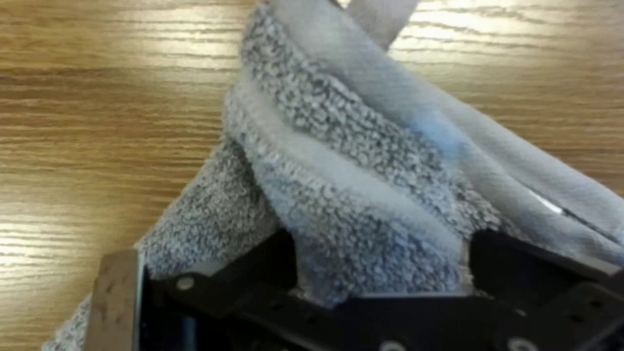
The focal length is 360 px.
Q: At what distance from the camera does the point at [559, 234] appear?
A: 13.3 centimeters
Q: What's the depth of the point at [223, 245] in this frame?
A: 13.2 centimeters
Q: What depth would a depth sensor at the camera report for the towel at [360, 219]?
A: 12.2 centimeters
